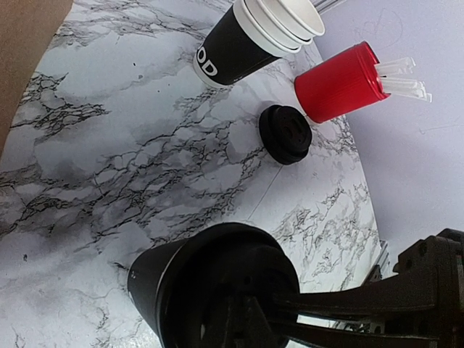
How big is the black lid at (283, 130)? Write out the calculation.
Real span ~ 8.7 cm
Opposite edges: (271, 105), (299, 160)
Span in pixels = sqrt((299 - 271)**2 + (160 - 105)**2) = 62 px
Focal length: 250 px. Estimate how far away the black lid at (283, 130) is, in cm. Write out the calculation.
Distance = focal length * real span / span in pixels = 250 * 8.7 / 62 = 35.1 cm
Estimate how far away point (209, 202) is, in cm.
25.1
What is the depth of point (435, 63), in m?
0.423
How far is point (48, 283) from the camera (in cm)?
13.6
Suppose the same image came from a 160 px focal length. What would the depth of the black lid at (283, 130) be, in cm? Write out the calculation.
Distance = focal length * real span / span in pixels = 160 * 8.7 / 62 = 22.5 cm
